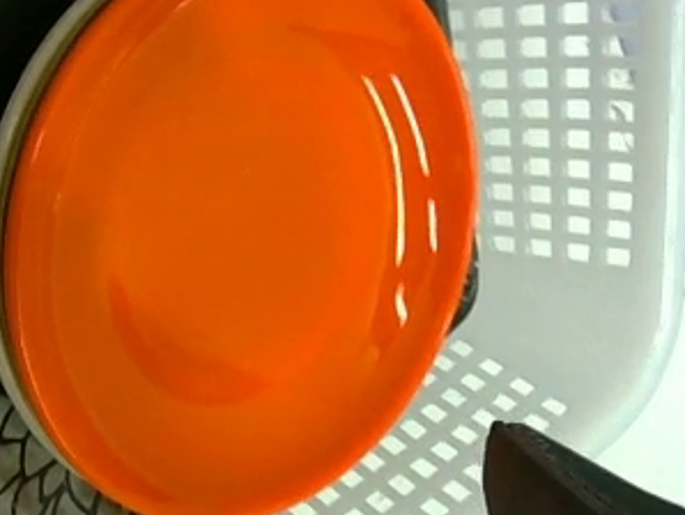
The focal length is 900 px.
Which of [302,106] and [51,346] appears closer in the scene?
[51,346]

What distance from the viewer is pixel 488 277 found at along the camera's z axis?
34.3cm

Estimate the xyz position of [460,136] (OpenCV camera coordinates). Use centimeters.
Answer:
(3.2, -3.3, 25.5)

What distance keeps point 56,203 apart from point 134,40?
38mm

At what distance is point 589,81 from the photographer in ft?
0.98

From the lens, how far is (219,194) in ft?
0.73

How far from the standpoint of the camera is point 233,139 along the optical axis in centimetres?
22.2

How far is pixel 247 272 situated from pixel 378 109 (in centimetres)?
5.7

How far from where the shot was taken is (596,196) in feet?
1.03

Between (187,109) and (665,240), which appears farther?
(665,240)

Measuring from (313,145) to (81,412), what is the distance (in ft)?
0.30

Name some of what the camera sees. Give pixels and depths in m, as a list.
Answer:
- round orange plate (242, 217): 0.229 m

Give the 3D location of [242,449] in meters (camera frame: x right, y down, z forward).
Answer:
(-0.027, 0.051, 0.236)

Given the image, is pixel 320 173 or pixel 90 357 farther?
pixel 320 173

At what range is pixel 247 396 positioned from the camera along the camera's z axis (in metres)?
0.24

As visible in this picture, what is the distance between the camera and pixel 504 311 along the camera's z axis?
13.36 inches

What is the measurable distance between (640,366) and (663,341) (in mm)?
12

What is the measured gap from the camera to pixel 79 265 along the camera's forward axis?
19.5cm
